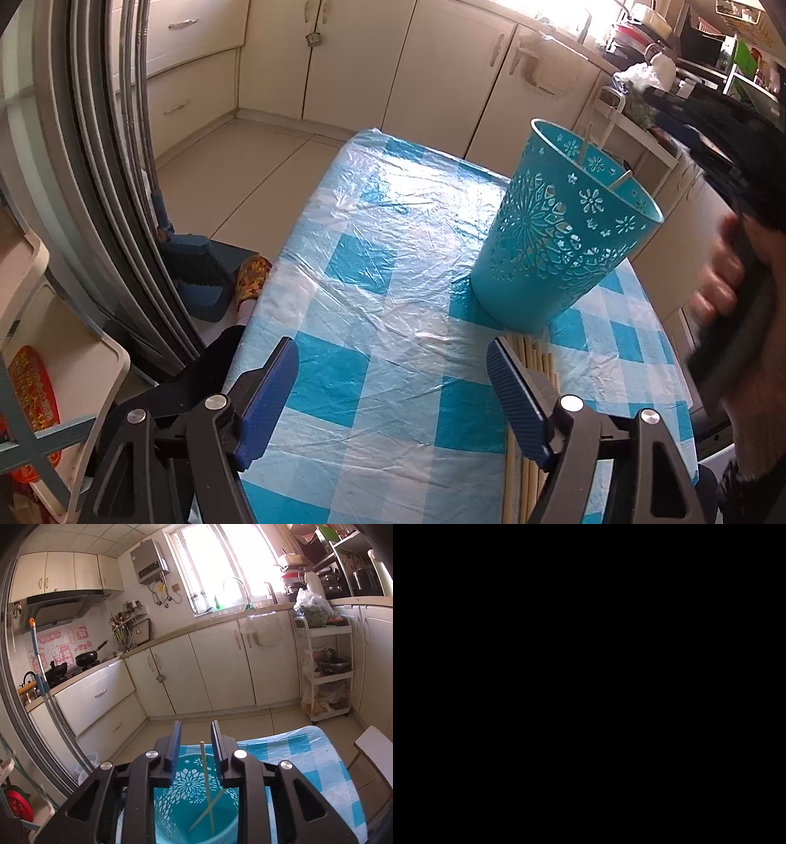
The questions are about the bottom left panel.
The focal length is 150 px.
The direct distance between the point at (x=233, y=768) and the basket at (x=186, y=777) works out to 15.6 cm.
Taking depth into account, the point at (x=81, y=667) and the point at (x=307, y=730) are 180.7 cm apart.
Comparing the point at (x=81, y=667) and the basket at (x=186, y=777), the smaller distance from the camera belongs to the basket at (x=186, y=777).
